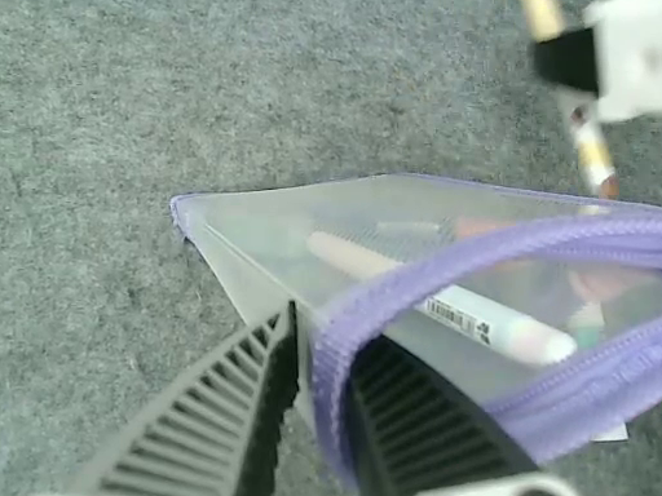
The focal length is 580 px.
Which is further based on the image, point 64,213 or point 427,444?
point 64,213

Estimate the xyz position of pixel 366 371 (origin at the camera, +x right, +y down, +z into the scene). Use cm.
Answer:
(0.7, 2.3, 11.0)

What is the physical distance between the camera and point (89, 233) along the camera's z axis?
0.29 m

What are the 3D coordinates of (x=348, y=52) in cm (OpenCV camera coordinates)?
(1.1, -12.0, 35.4)

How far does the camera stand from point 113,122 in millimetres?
306

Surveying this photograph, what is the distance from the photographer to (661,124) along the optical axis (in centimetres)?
39.9

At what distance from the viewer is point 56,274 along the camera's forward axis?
0.28 meters

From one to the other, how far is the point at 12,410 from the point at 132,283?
7.2cm

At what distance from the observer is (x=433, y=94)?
360 millimetres

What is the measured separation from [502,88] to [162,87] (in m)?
0.21

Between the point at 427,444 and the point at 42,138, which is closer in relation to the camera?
the point at 427,444

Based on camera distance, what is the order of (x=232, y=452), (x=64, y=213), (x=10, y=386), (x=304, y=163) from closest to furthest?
1. (x=232, y=452)
2. (x=10, y=386)
3. (x=64, y=213)
4. (x=304, y=163)

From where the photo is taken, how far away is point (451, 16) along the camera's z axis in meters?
0.38

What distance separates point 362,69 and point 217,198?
4.97 inches

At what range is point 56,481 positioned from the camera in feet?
0.84

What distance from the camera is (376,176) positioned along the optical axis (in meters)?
0.33

